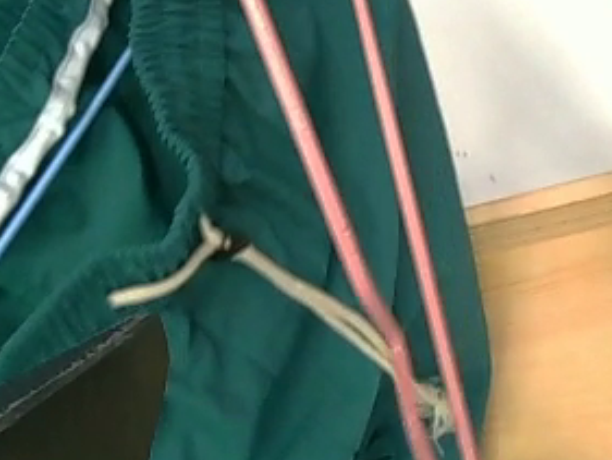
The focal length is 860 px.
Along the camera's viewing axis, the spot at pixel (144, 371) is six inches out.
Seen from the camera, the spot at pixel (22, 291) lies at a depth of twelve inches.
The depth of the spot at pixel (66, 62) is thirteen inches.
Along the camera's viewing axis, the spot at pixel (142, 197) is thirteen inches out.
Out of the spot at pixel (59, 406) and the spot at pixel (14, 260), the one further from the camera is the spot at pixel (14, 260).
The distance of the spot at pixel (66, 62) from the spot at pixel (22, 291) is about three inches.
